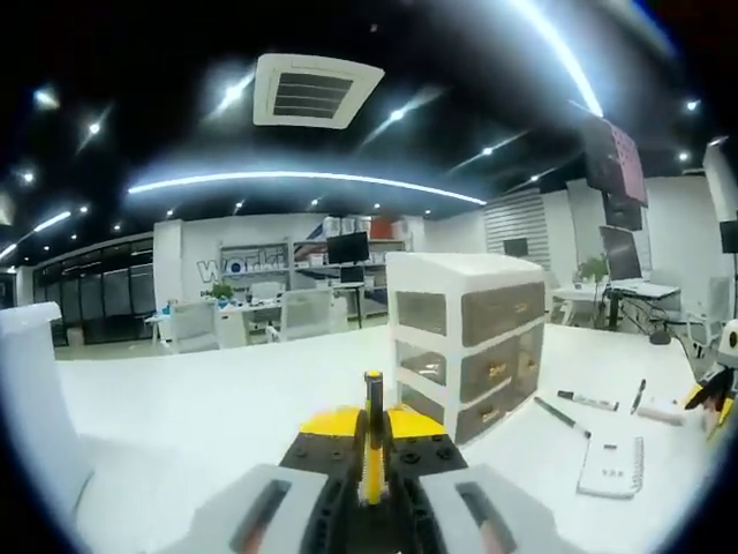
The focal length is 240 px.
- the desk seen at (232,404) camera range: 0.39 m
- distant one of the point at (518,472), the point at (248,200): the point at (248,200)
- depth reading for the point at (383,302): 5.39 m
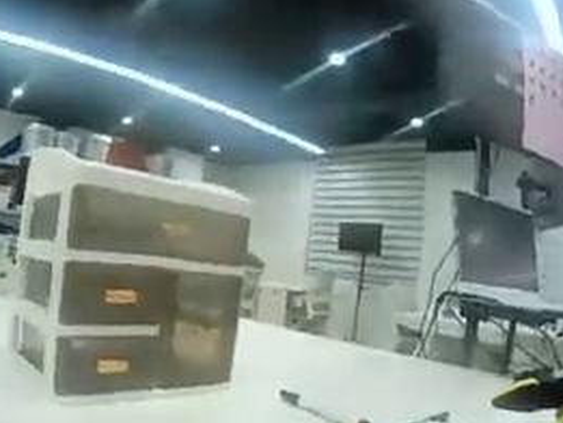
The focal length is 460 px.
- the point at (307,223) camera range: 5.97 m
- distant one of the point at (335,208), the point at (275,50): the point at (335,208)
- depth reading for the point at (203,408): 0.42 m
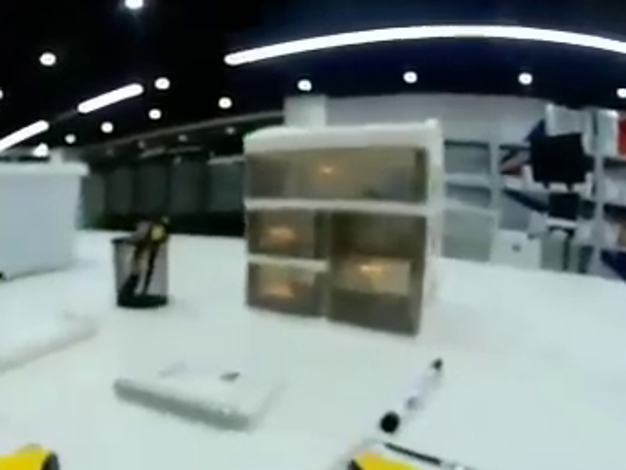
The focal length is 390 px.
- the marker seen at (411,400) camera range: 0.28 m
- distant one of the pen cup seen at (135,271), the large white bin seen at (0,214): the large white bin
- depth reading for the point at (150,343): 0.37 m
